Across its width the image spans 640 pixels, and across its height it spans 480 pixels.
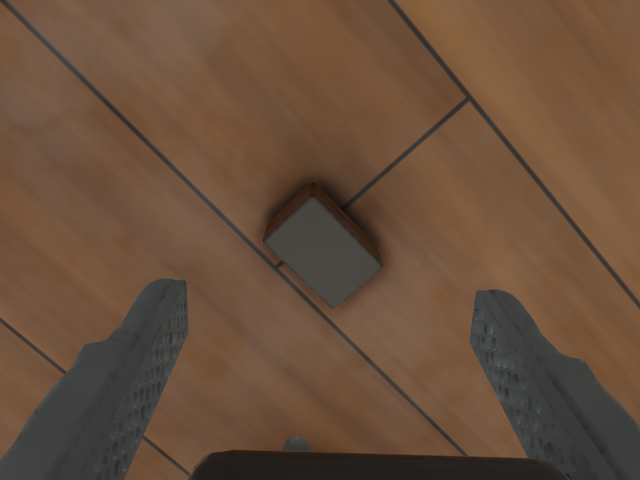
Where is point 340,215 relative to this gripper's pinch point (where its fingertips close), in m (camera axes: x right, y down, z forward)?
(0.007, -0.032, 0.116)

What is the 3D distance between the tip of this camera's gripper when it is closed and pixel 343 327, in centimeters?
15.7

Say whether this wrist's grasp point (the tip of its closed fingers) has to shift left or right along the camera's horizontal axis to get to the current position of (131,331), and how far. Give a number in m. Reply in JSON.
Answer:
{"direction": "left", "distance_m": 0.046}

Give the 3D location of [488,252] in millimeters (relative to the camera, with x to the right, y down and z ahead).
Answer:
(88, 7, 308)

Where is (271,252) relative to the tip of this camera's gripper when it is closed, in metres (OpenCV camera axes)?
(-0.028, -0.014, 0.140)

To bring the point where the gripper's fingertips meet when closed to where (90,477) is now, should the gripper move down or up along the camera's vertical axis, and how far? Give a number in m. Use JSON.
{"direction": "down", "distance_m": 0.018}

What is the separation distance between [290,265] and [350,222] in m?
0.038

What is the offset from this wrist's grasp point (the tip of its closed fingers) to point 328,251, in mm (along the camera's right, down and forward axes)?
(1, -15, 110)

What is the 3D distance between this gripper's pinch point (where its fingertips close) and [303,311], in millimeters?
152

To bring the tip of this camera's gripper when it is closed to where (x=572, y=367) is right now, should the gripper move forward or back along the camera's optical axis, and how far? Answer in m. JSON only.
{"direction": "back", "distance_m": 0.042}

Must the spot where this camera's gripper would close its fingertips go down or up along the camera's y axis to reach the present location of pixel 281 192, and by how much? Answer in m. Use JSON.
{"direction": "up", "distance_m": 0.044}

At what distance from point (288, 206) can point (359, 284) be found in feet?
0.170

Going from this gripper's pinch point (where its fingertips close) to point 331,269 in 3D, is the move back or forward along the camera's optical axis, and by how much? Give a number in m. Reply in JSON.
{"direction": "forward", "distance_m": 0.113}

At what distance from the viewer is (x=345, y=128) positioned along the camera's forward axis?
0.287m

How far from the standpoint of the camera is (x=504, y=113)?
0.935 feet

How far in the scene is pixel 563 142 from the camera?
29.0 centimetres

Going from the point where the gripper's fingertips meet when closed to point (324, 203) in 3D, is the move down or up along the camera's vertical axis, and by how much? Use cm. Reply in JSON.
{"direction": "up", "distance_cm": 3.7}

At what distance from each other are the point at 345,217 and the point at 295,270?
0.121 ft

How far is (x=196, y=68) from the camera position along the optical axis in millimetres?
277

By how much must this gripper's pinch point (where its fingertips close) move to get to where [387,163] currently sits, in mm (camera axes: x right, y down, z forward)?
(31, -58, 125)
